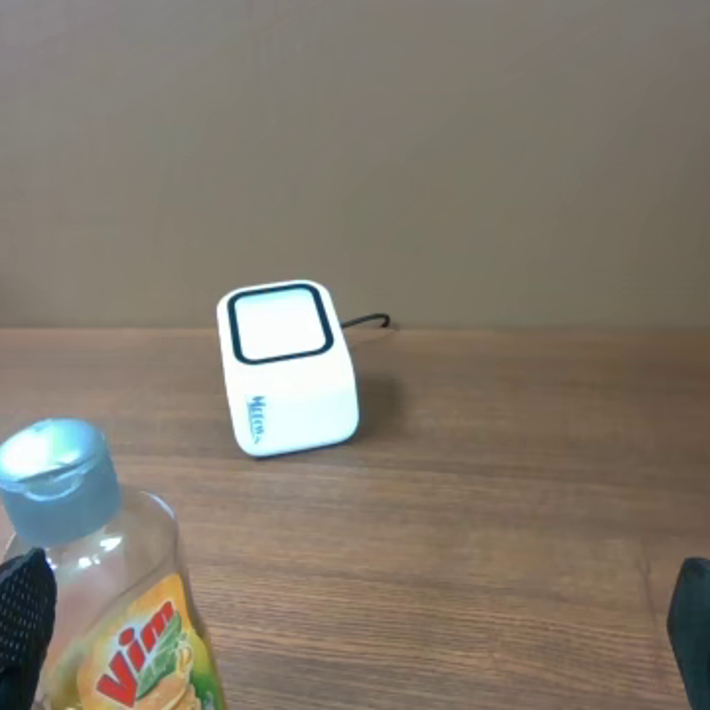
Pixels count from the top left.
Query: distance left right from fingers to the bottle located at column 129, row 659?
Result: left by 7.0 centimeters
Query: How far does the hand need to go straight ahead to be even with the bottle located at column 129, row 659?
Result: 6.3 centimeters
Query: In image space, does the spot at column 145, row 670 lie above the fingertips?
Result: no
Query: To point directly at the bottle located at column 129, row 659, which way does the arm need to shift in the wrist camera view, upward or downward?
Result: down
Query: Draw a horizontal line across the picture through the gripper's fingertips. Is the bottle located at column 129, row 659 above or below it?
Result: below
